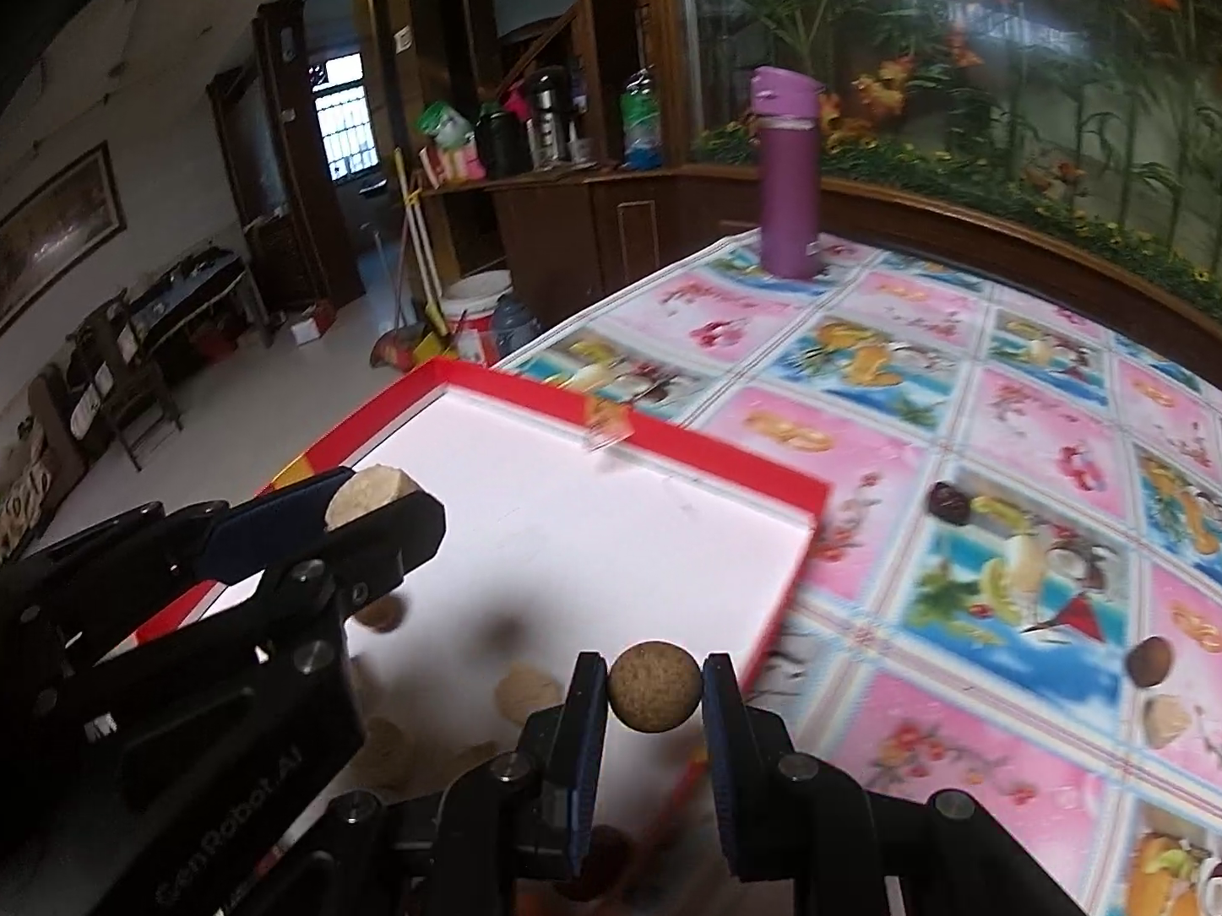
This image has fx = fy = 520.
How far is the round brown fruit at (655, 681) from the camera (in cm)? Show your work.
Physical size ~ 2.1 cm
Endpoints: (655, 641), (655, 734)
Size in the image = 734 - 641 = 93 px
Distance = focal length * physical size / size in the image = 520 * 2.1 / 93 = 11.7 cm
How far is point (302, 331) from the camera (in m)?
2.46
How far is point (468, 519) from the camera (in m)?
0.25
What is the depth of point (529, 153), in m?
1.33
